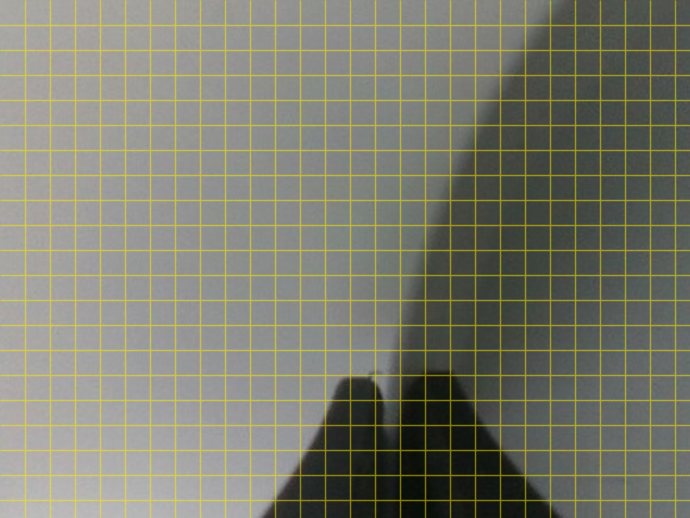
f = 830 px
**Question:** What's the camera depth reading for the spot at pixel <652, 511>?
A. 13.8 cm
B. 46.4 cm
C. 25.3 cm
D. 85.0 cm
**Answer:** A

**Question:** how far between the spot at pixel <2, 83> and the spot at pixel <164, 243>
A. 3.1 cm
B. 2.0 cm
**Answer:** A

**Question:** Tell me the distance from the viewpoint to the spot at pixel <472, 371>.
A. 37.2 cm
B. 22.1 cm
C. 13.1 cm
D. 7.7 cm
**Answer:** C

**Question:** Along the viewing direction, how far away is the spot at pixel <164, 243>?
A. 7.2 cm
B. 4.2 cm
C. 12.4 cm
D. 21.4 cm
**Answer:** C

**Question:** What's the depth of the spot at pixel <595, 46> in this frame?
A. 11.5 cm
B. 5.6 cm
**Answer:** A

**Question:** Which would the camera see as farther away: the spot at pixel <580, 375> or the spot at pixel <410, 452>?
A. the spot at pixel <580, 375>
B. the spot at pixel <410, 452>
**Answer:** A

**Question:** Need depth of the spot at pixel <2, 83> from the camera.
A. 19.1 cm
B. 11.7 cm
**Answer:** B

